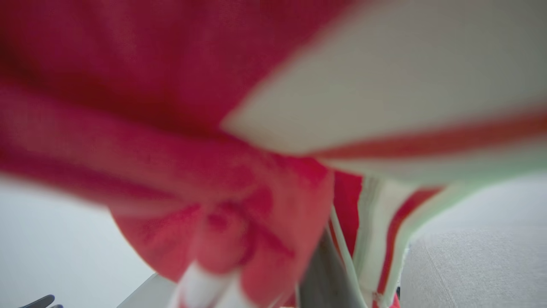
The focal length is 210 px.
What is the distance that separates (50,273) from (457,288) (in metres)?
0.941

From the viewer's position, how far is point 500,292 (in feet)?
0.941

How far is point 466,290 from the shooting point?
316 mm

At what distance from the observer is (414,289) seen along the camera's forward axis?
1.336ft

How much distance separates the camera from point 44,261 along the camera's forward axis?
20.75 inches

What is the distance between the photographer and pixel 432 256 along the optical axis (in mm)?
415

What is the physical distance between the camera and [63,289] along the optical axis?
0.556 m

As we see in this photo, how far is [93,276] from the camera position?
638 millimetres

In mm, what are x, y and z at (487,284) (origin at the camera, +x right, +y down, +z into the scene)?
(337, 208, 307)

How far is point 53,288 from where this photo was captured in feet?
1.757

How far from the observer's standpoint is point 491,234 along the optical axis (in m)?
0.405

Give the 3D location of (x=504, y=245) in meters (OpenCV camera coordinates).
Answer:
(0.435, 0.175, 0.368)

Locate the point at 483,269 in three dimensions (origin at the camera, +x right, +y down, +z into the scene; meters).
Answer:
(0.357, 0.198, 0.334)

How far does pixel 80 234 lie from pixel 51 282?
0.137 meters
